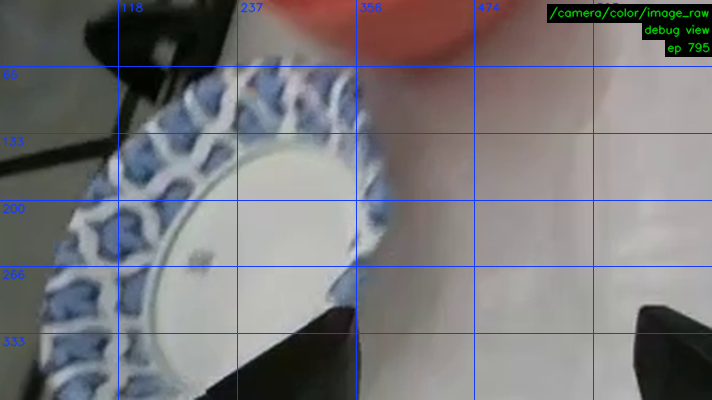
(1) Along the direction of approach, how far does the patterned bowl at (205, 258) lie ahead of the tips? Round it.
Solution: 24 cm
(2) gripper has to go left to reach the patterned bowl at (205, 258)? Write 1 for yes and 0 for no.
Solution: 1
